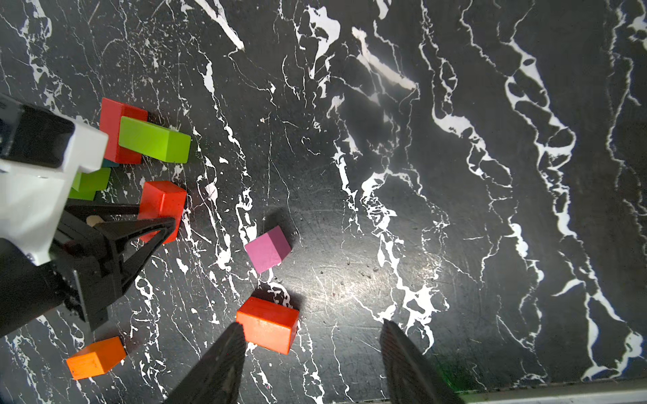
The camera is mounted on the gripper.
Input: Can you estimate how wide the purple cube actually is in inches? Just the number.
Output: 1.5
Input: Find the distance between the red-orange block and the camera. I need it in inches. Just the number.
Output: 8.8
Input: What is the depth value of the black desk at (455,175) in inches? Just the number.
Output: 7.8
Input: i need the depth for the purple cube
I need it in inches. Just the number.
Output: 8.4
